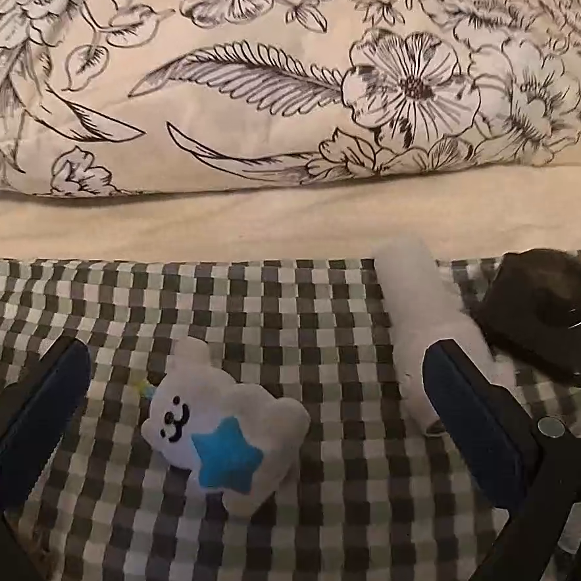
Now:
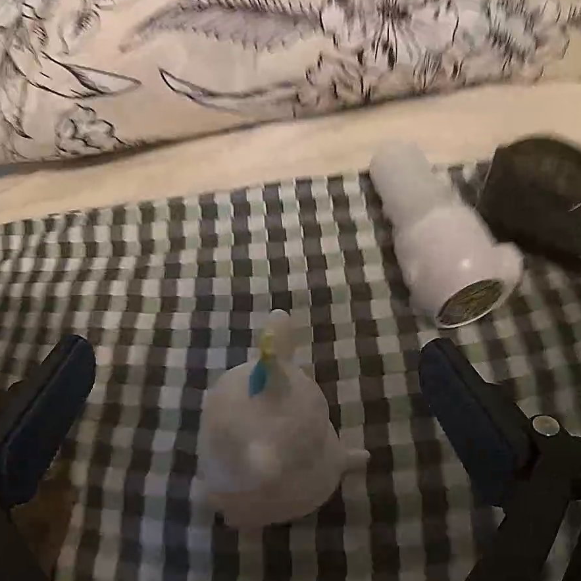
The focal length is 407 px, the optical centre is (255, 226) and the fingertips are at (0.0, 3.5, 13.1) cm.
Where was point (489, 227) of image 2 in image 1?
[487, 335]
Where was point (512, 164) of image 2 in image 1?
[517, 274]
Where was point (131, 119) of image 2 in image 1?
[131, 169]
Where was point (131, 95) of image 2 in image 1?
[133, 145]
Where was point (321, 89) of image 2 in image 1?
[332, 162]
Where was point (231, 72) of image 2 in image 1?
[242, 135]
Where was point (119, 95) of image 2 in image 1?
[121, 143]
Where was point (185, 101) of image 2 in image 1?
[190, 158]
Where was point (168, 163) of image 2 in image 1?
[166, 219]
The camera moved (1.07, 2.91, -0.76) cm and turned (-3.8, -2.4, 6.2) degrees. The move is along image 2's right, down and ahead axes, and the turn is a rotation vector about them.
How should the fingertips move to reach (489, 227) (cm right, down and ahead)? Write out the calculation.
Match in image 1: (487, 335)
Lens distortion: too large to triangulate
Depth ~ 17.7 cm
Right of the camera ~ 11.6 cm
Down from the camera ~ 0.1 cm
From the fingertips = (right, down, depth) - fingertips = (11.6, 0.1, 17.7) - (0.0, 3.5, 13.1) = (11.6, -3.4, 4.6) cm
Would closing now pinch that exact spot? no
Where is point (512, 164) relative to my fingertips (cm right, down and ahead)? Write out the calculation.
Match in image 1: (517, 274)
Lens distortion: too large to triangulate
Depth ~ 16.9 cm
Right of the camera ~ 12.7 cm
Down from the camera ~ -3.1 cm
From the fingertips = (right, down, depth) - fingertips = (12.7, -3.1, 16.9) - (0.0, 3.5, 13.1) = (12.7, -6.6, 3.8) cm
Would closing now pinch that exact spot? no
